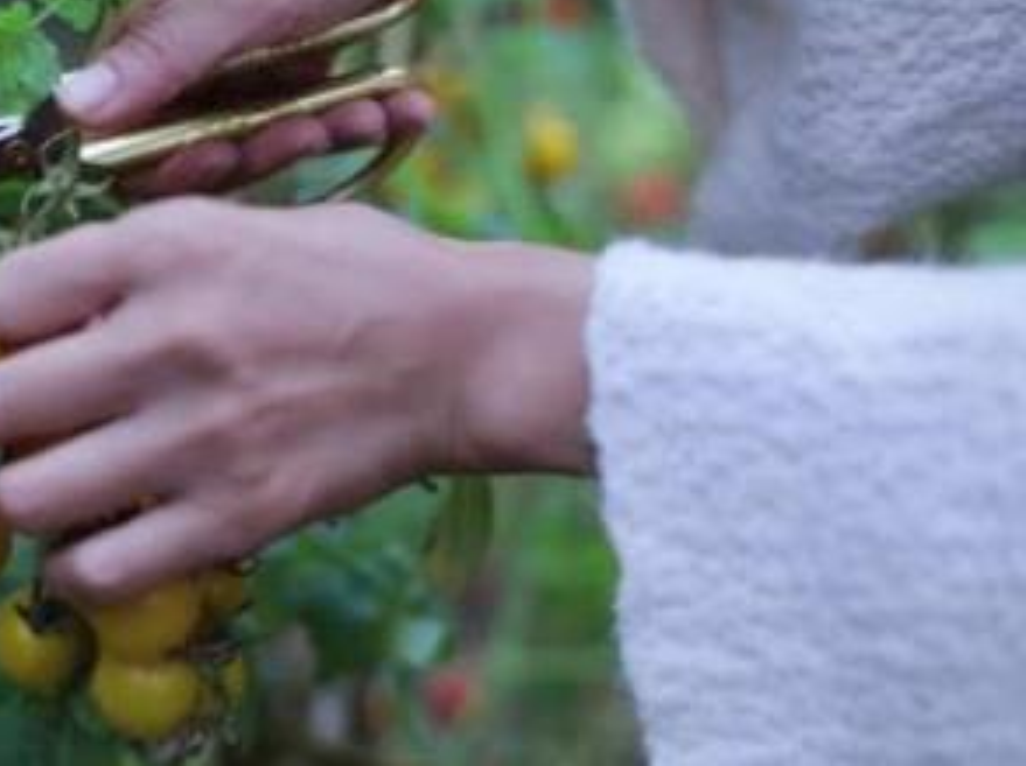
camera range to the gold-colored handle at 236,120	107.8cm.
